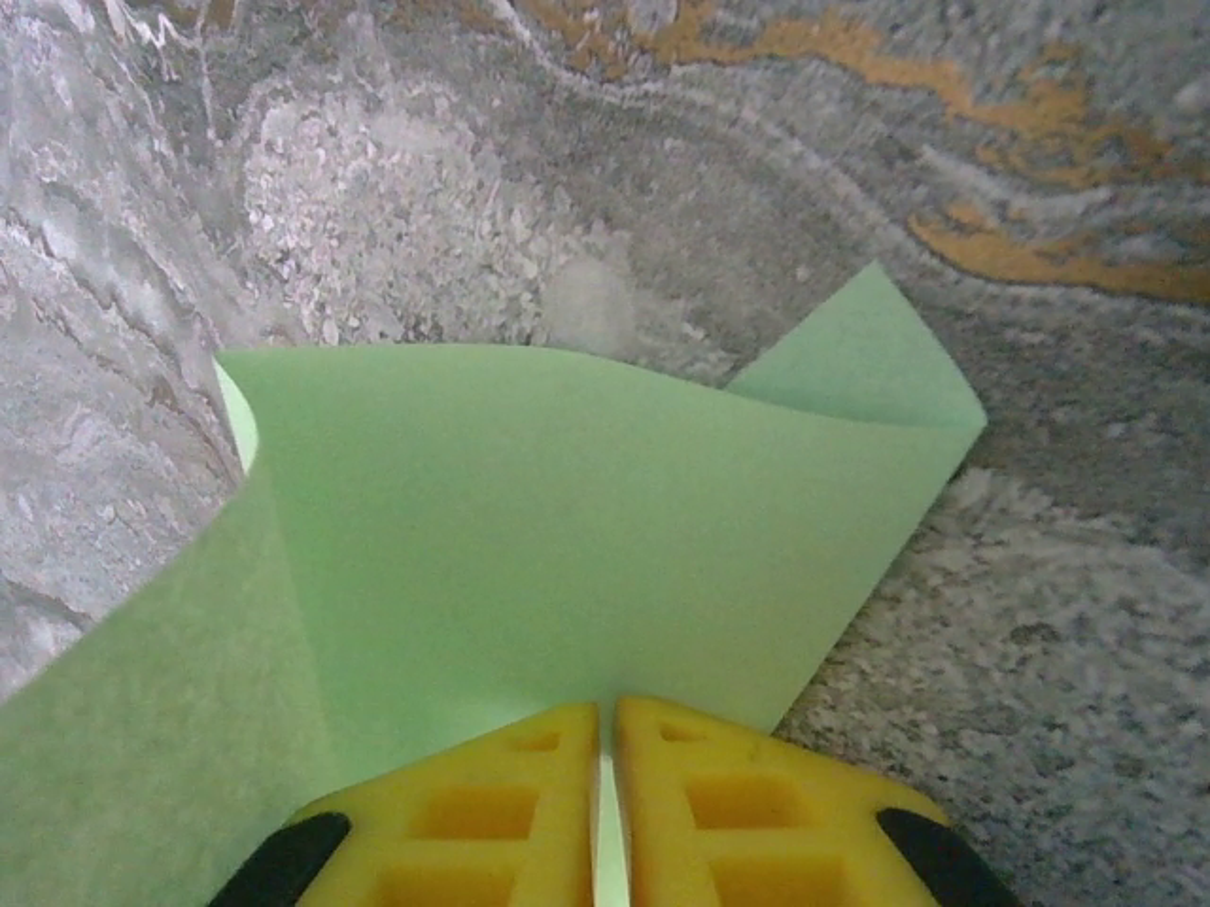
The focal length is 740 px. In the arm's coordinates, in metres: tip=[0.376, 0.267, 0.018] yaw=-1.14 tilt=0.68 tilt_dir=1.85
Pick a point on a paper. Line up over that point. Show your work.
Paper: at (473, 537)
Spot straight below the gripper: (621, 728)
Gap right in the image ~ -0.015 m
Gap up in the image ~ 0.025 m
Image right, in the arm's axes = (cos(yaw), sin(yaw)) = (cos(-1.14), sin(-1.14)) = (0.418, -0.909)
Image up, in the arm's axes = (-sin(yaw), cos(yaw)) = (0.909, 0.418)
Move = gap right * image right + gap up * image up = -0.015 * (0.418, -0.909) + 0.025 * (0.909, 0.418) = (0.016, 0.024) m
New position = tip + move = (0.376, 0.267) + (0.016, 0.024) = (0.392, 0.291) m
Length of the move = sqrt(0.016**2 + 0.024**2) = 0.029 m
Lined up to begin with (within 0.02 m)? 0.029 >= 0.02, so no
